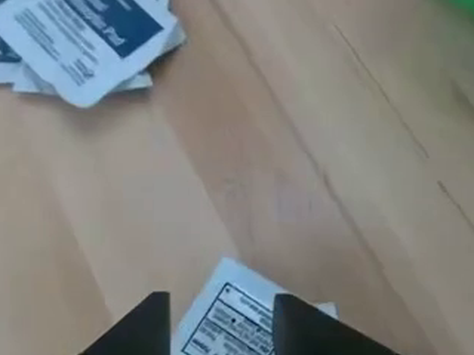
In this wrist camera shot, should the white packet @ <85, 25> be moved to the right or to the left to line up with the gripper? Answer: right
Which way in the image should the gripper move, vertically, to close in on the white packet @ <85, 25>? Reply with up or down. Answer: up
